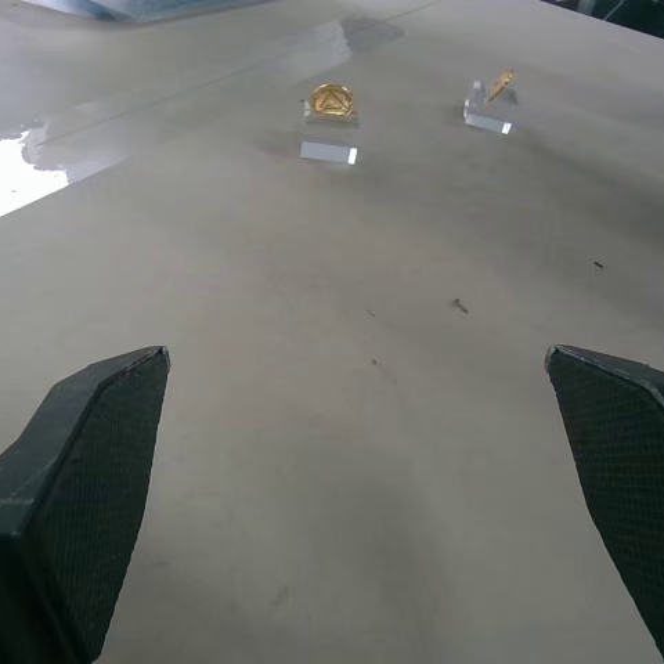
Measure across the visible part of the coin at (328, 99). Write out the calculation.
Actual size ≈ 2.2 cm
Edge pixels: (311, 99), (353, 99)
Size in the image = 353 − 311 = 42 px
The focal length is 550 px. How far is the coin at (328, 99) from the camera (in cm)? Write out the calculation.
Depth = focal length × actual size / size in the image = 550 × 2.2 / 42 = 28.8 cm
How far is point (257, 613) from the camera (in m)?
0.119
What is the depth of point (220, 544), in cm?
12.9
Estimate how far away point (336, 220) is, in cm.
24.5
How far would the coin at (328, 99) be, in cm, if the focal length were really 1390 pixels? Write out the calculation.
Depth = focal length × actual size / size in the image = 1390 × 2.2 / 42 = 72.8 cm
